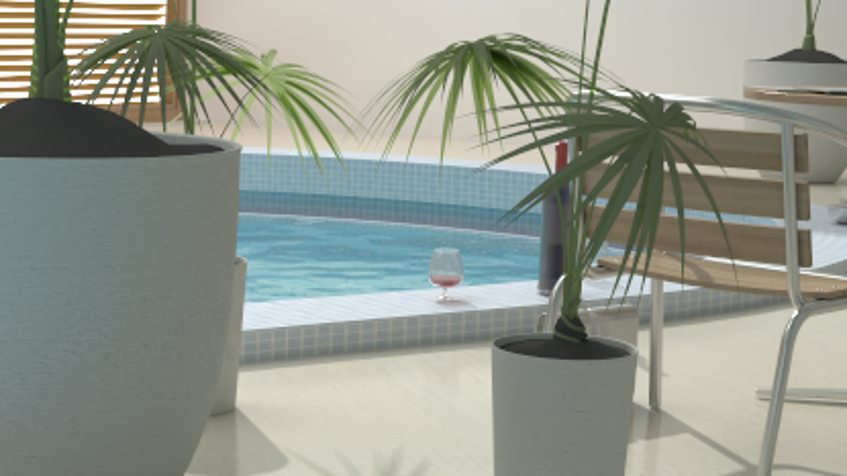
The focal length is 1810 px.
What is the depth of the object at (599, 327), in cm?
409.0
